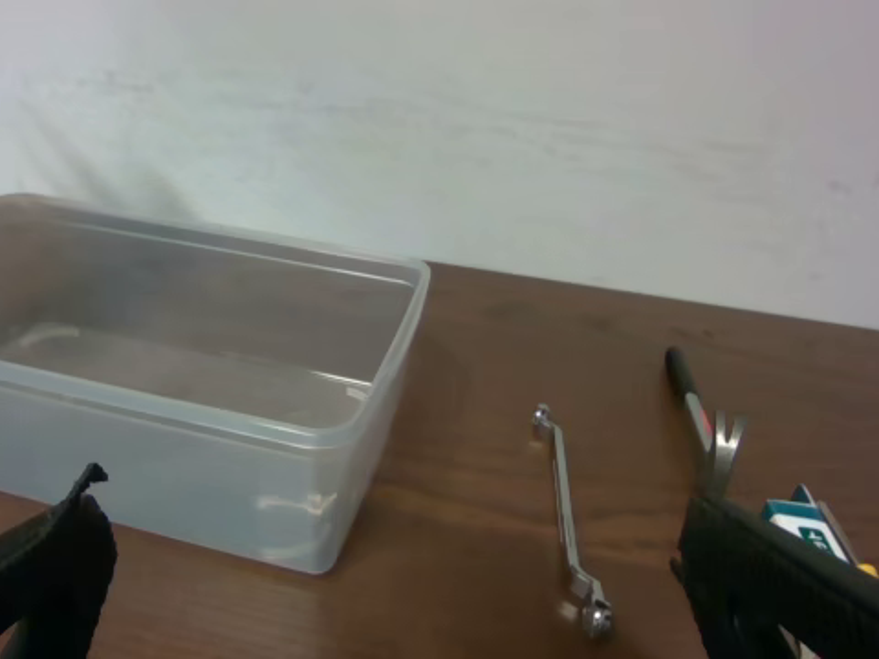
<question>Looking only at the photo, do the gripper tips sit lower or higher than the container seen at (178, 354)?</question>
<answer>lower</answer>
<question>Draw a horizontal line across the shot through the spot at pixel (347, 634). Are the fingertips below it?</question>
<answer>no</answer>
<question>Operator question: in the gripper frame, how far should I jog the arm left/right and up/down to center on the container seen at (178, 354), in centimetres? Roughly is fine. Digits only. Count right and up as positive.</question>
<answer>-16, -13</answer>
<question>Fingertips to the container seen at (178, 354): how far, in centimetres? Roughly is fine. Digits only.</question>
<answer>38</answer>
